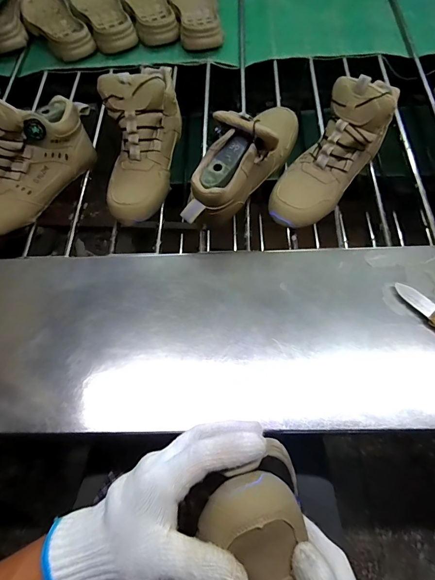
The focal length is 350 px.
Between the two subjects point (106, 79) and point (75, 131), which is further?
point (75, 131)

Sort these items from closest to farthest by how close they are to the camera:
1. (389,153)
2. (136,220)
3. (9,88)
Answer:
(136,220), (9,88), (389,153)

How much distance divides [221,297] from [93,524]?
277 mm

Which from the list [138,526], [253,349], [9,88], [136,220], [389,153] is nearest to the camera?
[138,526]

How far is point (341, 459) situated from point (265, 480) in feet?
2.86

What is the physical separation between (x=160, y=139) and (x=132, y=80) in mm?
85

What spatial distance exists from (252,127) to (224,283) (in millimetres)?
203

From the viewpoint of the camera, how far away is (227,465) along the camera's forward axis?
27.0cm

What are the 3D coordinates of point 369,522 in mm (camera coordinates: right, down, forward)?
(408, 626, 939)

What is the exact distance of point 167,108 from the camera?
553 millimetres

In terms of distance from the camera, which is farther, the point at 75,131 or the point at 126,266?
the point at 75,131

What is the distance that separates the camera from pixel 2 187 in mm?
525

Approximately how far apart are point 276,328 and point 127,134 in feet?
1.17

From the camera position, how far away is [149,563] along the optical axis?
0.836 ft

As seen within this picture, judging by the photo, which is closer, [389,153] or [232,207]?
[232,207]

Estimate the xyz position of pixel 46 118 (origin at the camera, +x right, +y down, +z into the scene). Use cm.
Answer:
(-25.8, -25.8, 52.6)

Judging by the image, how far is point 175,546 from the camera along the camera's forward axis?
254 mm

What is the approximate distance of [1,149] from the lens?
1.653ft

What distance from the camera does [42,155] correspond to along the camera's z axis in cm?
53.8

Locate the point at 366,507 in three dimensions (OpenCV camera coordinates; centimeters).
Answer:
(40.8, 59.4, 95.4)

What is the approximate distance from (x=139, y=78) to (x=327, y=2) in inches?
23.44

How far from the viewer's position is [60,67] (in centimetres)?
74.5

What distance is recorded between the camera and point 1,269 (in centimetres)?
50.8
